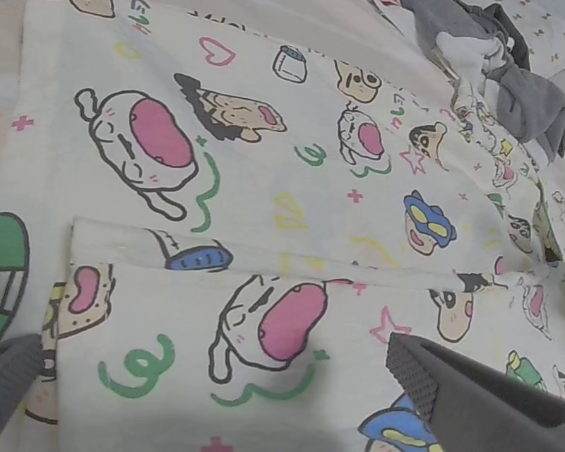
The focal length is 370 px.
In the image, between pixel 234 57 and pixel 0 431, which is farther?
pixel 234 57

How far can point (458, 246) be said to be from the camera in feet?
0.738

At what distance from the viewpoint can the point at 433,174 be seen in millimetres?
261

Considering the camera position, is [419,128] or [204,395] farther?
[419,128]

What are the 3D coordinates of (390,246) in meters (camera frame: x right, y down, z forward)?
(0.053, 0.011, 0.183)

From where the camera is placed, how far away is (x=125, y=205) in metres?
0.113

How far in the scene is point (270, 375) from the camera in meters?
0.113

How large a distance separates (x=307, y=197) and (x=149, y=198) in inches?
2.97

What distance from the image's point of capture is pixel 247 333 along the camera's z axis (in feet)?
0.380

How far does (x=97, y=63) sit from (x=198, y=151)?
0.177ft

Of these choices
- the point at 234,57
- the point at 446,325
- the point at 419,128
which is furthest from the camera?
the point at 419,128

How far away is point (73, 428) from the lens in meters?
0.075

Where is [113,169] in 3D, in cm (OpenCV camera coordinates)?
(-5.7, -1.8, 11.5)

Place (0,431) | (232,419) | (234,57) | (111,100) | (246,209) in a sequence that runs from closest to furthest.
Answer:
(0,431), (232,419), (111,100), (246,209), (234,57)

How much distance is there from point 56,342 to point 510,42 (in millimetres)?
738

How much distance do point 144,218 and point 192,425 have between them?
6.5 cm

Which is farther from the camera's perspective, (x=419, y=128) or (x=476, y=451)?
(x=419, y=128)

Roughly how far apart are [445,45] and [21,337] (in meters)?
0.560

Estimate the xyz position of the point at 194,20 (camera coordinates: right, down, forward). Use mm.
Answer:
(-48, -119, 187)

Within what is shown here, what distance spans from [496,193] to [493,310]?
0.527ft

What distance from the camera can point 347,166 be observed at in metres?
0.197

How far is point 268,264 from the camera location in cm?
13.0

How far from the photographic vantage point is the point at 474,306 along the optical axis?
18.5 centimetres
